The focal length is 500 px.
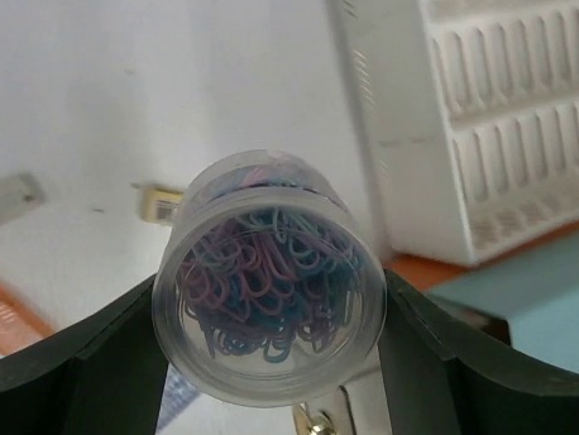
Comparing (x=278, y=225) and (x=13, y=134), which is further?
(x=13, y=134)

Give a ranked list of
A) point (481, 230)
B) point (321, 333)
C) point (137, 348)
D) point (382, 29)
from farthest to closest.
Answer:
1. point (481, 230)
2. point (382, 29)
3. point (321, 333)
4. point (137, 348)

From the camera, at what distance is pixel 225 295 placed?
13.1 cm

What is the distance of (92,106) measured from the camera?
30.4cm

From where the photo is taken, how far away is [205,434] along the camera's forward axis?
34.4 centimetres

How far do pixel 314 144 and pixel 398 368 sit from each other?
0.259m

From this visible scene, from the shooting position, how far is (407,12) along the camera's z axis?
29.4 cm

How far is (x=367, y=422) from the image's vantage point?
227 mm

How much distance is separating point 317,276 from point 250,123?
0.742 feet

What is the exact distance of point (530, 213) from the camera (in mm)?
385

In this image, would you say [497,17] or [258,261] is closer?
[258,261]

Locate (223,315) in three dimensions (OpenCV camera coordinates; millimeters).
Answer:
(-18, 26, 133)

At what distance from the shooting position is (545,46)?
0.427m

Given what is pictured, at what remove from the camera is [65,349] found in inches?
3.53

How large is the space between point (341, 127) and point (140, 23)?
0.502 ft

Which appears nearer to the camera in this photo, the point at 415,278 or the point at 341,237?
the point at 341,237

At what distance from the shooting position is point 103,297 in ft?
1.030

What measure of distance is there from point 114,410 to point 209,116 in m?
0.255

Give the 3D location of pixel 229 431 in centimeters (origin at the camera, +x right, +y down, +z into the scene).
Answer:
(-4.2, 15.1, 35.1)

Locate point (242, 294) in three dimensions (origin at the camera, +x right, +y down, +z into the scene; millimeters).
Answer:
(-12, 20, 132)

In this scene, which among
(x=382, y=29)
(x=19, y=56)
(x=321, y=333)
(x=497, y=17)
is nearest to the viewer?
(x=321, y=333)

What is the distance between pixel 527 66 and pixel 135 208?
0.341 m

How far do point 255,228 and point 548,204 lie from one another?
1.148 ft
